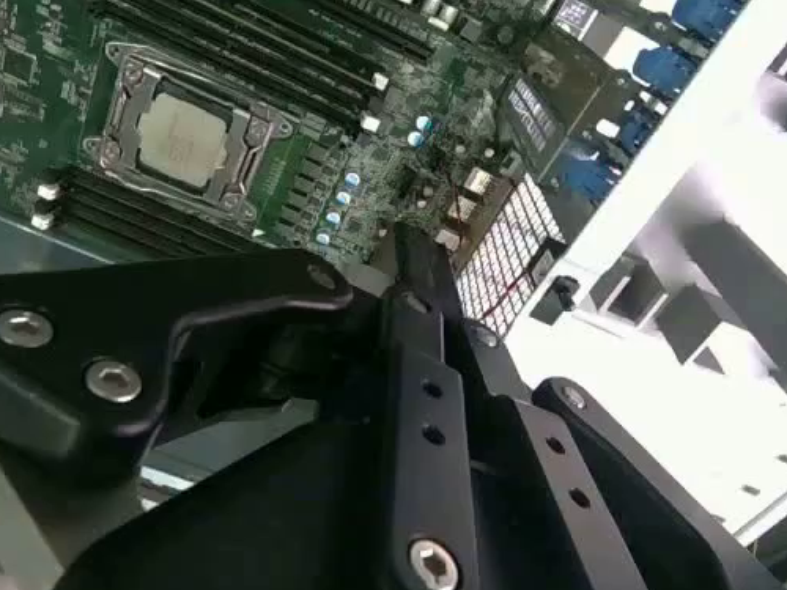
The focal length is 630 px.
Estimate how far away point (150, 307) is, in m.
0.086
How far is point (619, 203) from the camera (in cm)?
19.3
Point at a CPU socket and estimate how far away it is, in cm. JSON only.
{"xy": [186, 137], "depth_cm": 33.5}
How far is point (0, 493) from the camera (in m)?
0.068
